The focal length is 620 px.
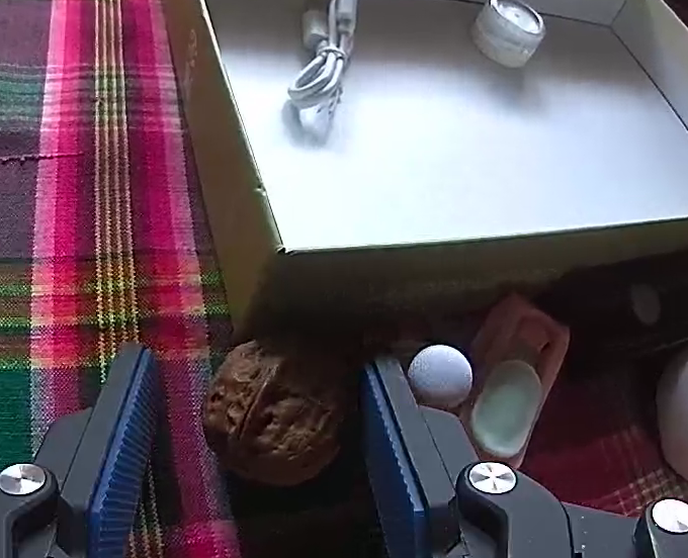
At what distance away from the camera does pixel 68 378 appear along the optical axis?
0.120 m

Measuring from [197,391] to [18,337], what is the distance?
40mm

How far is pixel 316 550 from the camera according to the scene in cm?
12.0

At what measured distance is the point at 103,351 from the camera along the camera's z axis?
12.6 centimetres

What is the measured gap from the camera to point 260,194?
11.3 centimetres

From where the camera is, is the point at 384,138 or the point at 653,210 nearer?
the point at 384,138

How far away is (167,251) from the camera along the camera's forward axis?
143 mm

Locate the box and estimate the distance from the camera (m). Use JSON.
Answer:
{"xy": [456, 262], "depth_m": 0.130}

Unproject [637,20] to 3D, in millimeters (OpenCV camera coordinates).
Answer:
(157, -126, 277)

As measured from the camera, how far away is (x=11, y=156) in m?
0.140

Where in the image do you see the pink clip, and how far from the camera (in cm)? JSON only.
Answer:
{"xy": [522, 339], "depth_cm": 13.8}

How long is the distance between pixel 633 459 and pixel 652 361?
0.035 metres

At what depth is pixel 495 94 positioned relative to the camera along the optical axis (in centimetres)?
21.9

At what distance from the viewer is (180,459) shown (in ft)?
0.393

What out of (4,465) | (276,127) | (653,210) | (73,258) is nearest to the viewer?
(4,465)

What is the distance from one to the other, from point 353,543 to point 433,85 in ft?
0.499

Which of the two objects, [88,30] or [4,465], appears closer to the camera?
[4,465]

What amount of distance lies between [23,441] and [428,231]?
0.115m

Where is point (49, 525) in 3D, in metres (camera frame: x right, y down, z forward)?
(-0.038, 0.034, 0.073)

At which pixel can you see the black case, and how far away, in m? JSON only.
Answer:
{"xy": [648, 311], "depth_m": 0.157}
